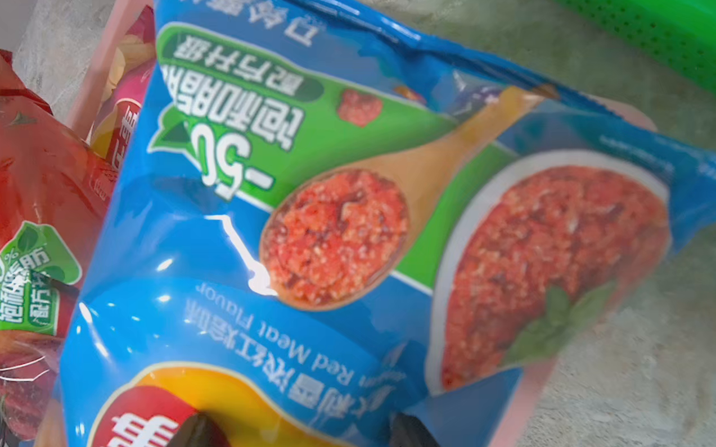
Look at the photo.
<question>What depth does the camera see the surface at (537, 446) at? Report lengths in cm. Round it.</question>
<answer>23 cm.</answer>
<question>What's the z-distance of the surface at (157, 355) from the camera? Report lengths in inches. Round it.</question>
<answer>Close to 3 in.</answer>
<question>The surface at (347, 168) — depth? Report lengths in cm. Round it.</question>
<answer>About 9 cm.</answer>
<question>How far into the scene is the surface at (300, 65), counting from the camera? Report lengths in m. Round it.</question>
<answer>Roughly 0.09 m.</answer>
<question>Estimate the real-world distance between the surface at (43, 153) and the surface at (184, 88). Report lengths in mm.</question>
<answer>Straight line: 126 mm.</answer>
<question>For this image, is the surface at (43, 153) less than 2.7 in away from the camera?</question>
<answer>nope</answer>
